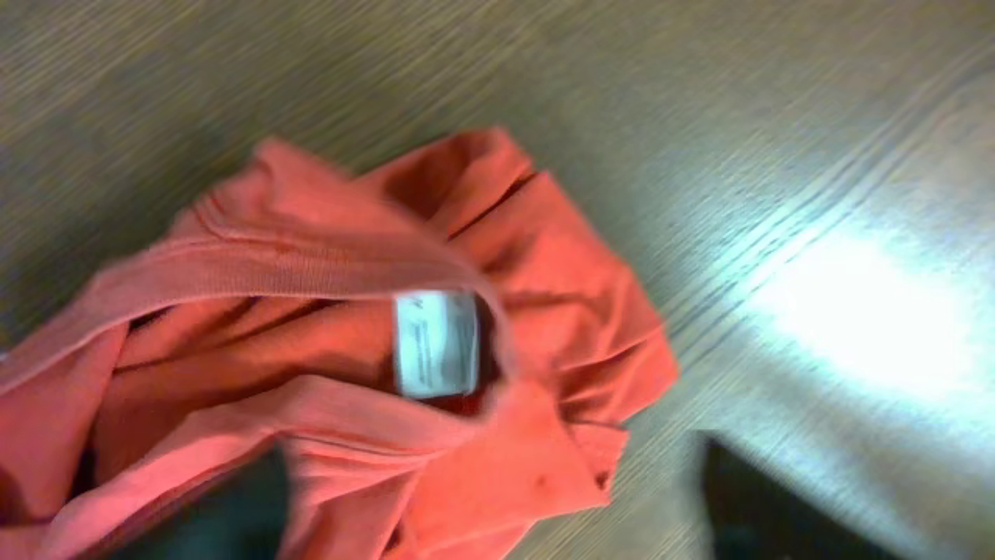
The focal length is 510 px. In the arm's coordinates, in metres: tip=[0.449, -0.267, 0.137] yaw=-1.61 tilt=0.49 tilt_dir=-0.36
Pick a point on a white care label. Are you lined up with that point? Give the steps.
White care label: at (437, 352)
Spot straight below the gripper: (459, 387)
Error right in the picture ≈ -0.007 m
Error up in the picture ≈ 0.011 m
Picture right, in the arm's axes = (cos(yaw), sin(yaw)) = (cos(-1.61), sin(-1.61)) = (-0.039, -0.999)
Picture up, in the arm's axes = (-sin(yaw), cos(yaw)) = (0.999, -0.039)
Move = error right × picture right + error up × picture up = -0.007 × (-0.039, -0.999) + 0.011 × (0.999, -0.039) = (0.011, 0.007) m
Goal = tip + move = (0.449, -0.267) + (0.011, 0.007) = (0.460, -0.260) m
Length of the move = √(0.011² + 0.007²) = 0.013 m
Lined up (within 0.02 m)? 0.013 < 0.02, so yes
